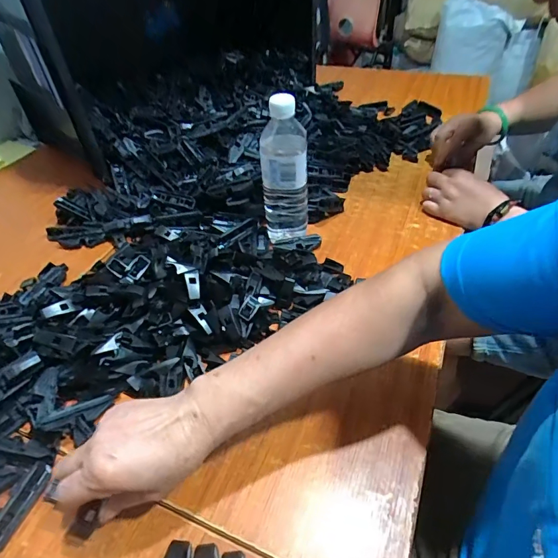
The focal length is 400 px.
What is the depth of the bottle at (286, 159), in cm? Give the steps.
Edges: (283, 93), (283, 240)
True size ≈ 20.7 cm
Apparent size = 240 − 93 = 147 px
Depth = focal length × true size ÷ apparent size = 400 × 20.7 ÷ 147 = 56.3 cm
